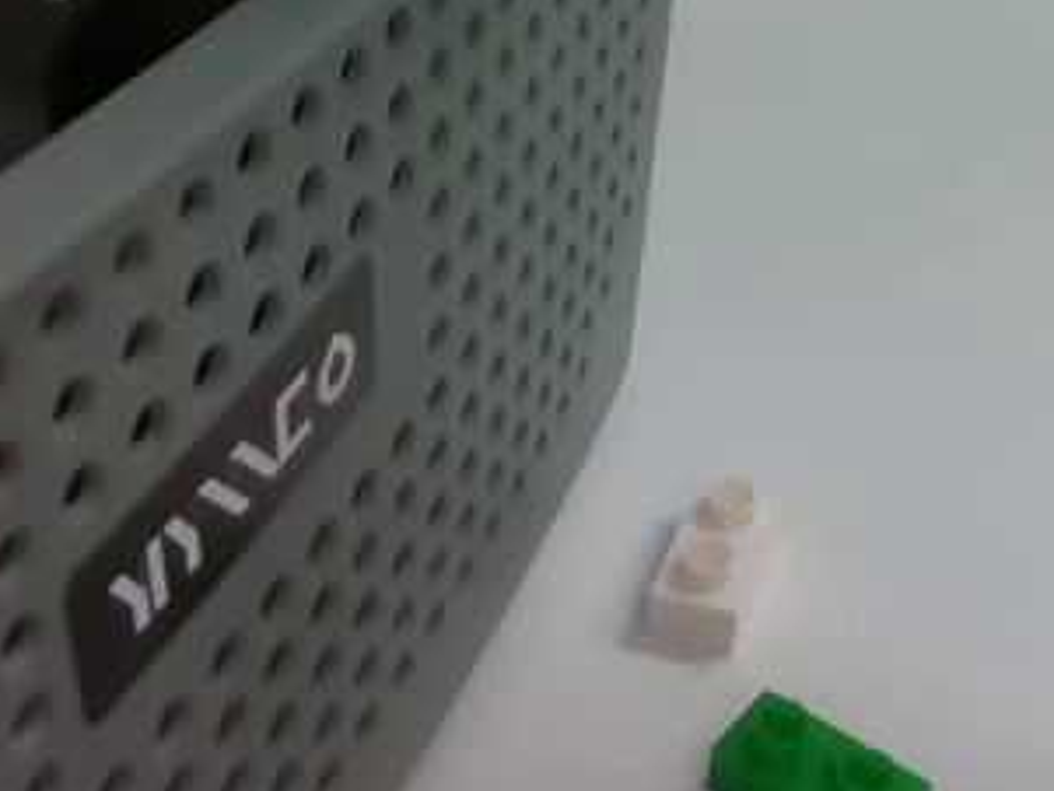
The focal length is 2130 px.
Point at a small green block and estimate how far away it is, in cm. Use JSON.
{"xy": [807, 778], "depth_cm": 32.5}
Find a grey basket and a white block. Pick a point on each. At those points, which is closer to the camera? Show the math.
Grey basket: pixel (169, 425), depth ≈ 21.4 cm
White block: pixel (719, 565), depth ≈ 36.2 cm
Depths: 21.4 < 36.2
Closer to the camera: grey basket
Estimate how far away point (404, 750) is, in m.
0.305
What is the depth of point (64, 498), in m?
0.200
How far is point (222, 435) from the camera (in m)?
0.225
